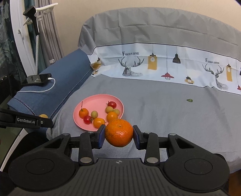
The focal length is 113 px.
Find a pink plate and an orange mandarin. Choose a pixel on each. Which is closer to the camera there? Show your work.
Pink plate: at (98, 101), depth ≈ 49.3 cm
Orange mandarin: at (119, 133), depth ≈ 12.2 cm
Compare the depths: 12.2 < 49.3
Closer: orange mandarin
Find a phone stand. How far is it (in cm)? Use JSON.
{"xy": [36, 45], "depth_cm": 61.8}
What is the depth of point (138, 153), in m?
0.30
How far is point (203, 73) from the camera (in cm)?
57.9
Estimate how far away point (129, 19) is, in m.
0.60
